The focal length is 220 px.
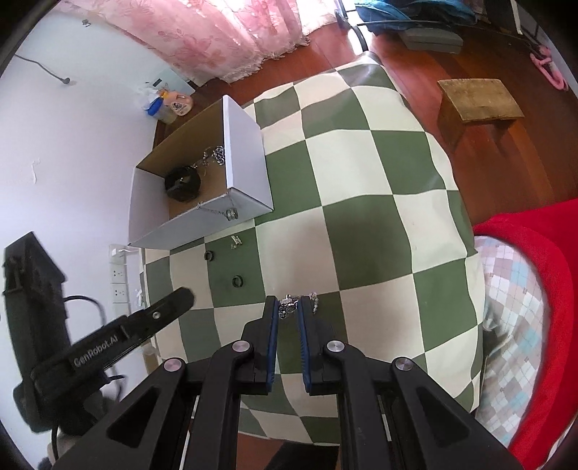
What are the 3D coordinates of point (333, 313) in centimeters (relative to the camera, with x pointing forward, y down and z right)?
(19.3, 6.2, 4.2)

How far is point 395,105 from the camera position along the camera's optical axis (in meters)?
0.214

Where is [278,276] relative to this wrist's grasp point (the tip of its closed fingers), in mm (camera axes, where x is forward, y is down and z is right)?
(89, -6, -10)

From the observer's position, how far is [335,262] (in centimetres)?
19.7

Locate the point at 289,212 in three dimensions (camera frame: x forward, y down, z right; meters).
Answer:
(0.220, -0.033, 0.002)

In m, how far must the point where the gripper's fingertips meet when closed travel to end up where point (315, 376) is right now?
0.065

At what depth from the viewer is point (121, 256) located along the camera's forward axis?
826 mm

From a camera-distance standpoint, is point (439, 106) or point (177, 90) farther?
point (177, 90)

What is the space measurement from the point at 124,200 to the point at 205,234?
38.77 inches

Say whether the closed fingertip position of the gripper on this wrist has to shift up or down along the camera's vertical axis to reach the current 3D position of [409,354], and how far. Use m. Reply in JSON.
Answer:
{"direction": "down", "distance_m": 0.065}

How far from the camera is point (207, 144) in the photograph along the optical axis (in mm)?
258

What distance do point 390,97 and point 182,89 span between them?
144.1cm

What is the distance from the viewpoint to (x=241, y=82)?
37.73 inches

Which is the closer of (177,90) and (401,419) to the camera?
(401,419)

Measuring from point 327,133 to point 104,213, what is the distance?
1.055 m

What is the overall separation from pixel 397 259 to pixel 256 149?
0.586 ft

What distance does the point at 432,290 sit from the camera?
177 millimetres

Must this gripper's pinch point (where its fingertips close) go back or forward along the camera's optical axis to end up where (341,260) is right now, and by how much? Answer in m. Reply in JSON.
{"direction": "forward", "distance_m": 0.066}

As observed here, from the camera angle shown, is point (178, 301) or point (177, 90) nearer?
point (178, 301)

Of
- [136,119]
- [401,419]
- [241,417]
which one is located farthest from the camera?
[136,119]

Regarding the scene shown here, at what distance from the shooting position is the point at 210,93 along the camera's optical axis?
1.054m

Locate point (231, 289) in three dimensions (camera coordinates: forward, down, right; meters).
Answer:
(0.240, 0.049, -0.062)

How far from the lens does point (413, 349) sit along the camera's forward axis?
0.168 metres

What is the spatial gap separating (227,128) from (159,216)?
0.595 feet

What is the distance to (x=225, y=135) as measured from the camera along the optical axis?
0.174m

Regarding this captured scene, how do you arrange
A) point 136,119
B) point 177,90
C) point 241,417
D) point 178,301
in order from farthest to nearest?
point 177,90 → point 136,119 → point 241,417 → point 178,301

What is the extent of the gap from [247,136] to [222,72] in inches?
44.13
